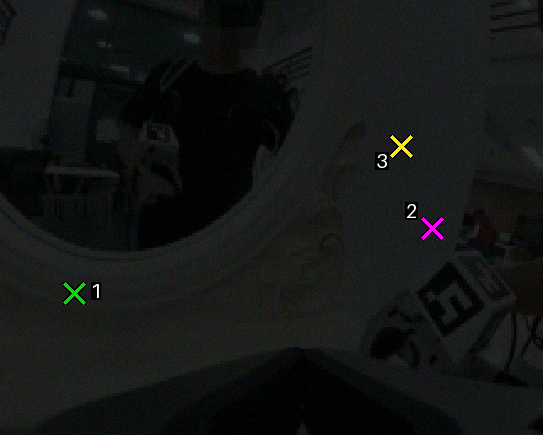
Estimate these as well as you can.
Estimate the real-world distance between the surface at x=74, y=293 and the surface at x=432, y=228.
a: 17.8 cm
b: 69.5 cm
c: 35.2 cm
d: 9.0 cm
b
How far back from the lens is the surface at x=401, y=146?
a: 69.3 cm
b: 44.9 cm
b
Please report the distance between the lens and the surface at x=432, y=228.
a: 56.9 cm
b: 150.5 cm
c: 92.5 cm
a
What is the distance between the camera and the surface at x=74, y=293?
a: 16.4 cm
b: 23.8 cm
b
